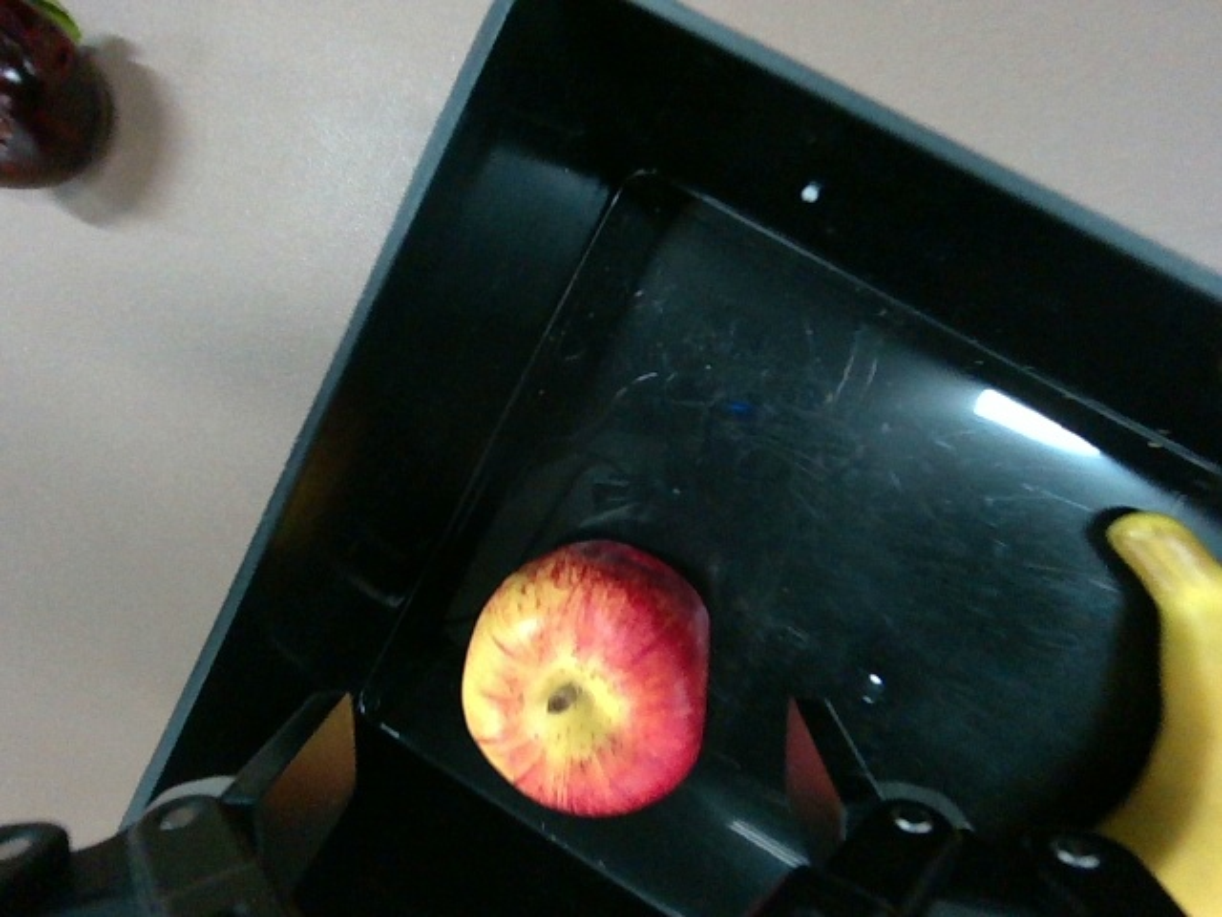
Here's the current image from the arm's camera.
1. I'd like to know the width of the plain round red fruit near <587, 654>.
roughly 6.4 centimetres
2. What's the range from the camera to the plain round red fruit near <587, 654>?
roughly 18.7 centimetres
